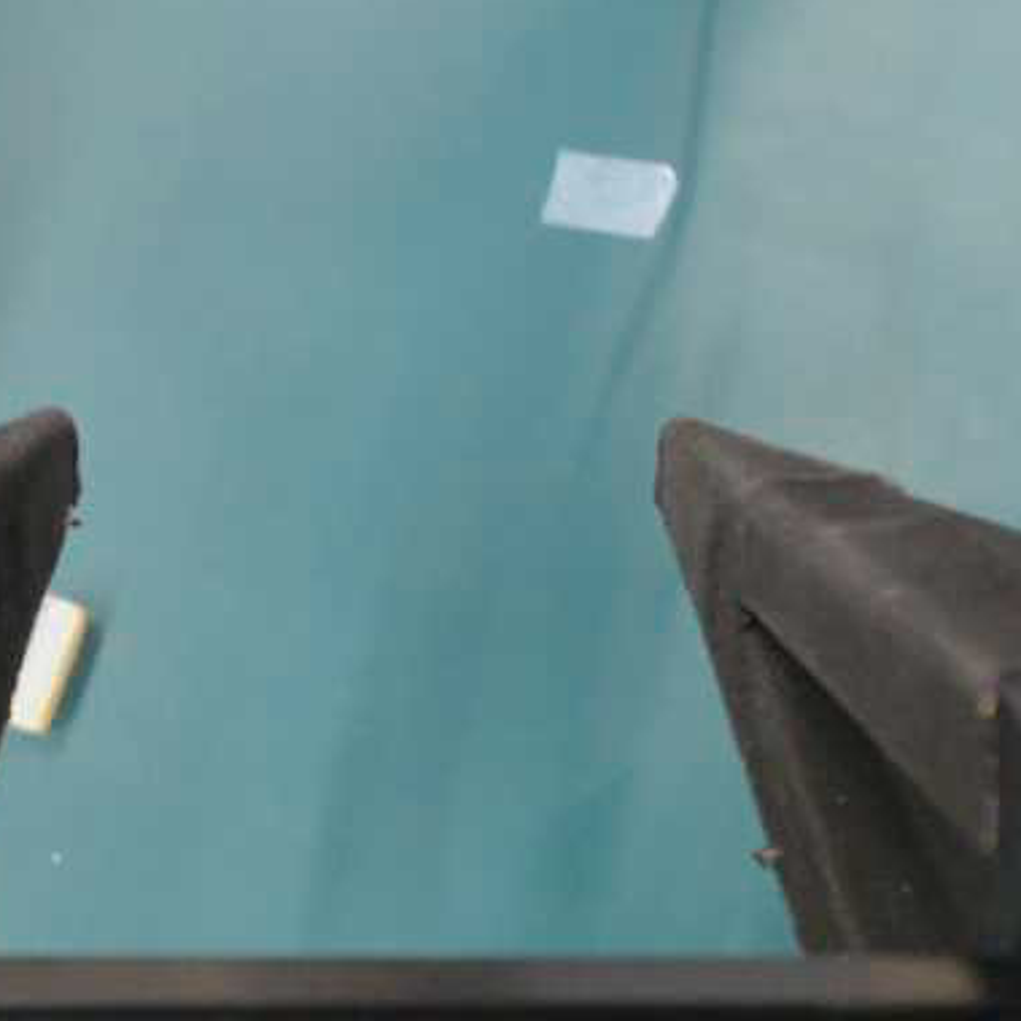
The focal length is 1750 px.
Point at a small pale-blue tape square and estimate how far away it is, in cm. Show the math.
Location: (610, 198)
Edges: (550, 185), (672, 205)
Apparent size = √((672 − 550)² + (205 − 185)²) = 124 px
Actual size ≈ 2.7 cm
Distance from the camera = focal length × actual size / apparent size = 1750 × 2.7 / 124 = 38.1 cm
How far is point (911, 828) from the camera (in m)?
0.121
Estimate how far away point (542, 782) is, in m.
0.342
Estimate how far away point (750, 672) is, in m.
0.133
